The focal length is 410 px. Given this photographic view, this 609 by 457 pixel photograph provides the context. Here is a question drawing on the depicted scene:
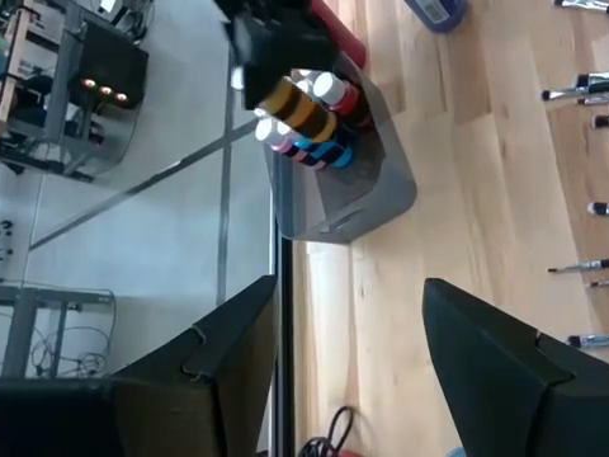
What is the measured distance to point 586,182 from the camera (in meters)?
0.328

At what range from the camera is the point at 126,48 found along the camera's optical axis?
335.8cm

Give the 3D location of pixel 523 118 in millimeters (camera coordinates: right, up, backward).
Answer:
(203, 102, -375)

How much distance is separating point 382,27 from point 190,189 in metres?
2.121

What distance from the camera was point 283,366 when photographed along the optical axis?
504 mm

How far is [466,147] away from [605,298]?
0.601ft

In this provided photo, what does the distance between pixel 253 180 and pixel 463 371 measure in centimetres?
203.1

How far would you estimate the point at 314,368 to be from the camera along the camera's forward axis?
1.581 feet

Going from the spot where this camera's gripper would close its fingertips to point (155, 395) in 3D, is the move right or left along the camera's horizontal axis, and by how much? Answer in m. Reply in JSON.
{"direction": "left", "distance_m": 0.028}

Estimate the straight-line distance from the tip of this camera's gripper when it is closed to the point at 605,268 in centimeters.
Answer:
29.4

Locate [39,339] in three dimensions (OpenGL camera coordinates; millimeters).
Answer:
(-1811, -761, -2825)

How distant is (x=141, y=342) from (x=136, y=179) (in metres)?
1.242

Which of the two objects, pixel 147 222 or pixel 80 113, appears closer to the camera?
pixel 147 222

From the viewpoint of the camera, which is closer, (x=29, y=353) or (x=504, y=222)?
(x=504, y=222)

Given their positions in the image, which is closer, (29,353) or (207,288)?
(207,288)

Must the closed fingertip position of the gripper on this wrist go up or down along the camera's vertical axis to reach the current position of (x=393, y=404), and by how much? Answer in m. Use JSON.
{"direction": "down", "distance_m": 0.155}

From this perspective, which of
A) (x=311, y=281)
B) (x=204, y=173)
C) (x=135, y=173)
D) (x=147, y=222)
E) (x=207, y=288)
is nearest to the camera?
(x=311, y=281)

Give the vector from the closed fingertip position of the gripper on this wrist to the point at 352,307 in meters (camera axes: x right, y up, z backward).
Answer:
(0.041, -0.070, -0.354)

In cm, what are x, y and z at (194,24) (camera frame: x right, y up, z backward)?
(-79.6, 147.8, -299.9)

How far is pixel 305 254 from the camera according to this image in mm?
533

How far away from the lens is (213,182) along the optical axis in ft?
7.680

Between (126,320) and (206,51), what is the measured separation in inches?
73.41

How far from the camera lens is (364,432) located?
0.418m

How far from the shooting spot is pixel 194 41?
294.1 cm

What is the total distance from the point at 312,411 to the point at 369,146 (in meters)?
0.318

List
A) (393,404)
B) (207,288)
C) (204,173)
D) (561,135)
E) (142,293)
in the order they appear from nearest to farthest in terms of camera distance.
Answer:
(561,135), (393,404), (207,288), (204,173), (142,293)

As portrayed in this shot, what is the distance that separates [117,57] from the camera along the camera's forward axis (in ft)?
10.771
